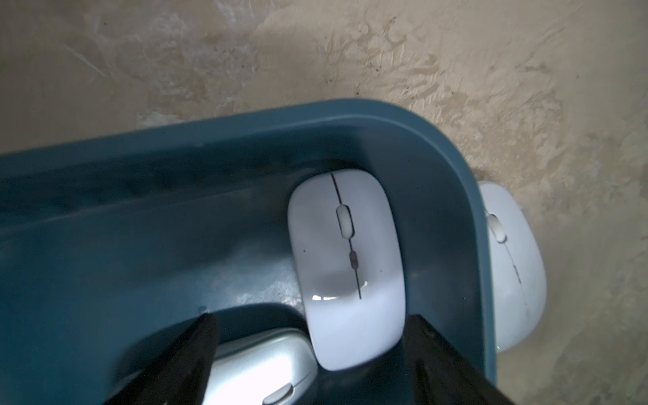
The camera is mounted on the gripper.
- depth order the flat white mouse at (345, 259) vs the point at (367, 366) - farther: The point at (367, 366)
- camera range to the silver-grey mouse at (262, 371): 4.6 inches
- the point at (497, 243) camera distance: 5.2 inches
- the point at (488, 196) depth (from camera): 5.4 inches
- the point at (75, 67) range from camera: 3.9 inches
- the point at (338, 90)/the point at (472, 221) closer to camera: The point at (472, 221)
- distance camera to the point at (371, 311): 4.4 inches
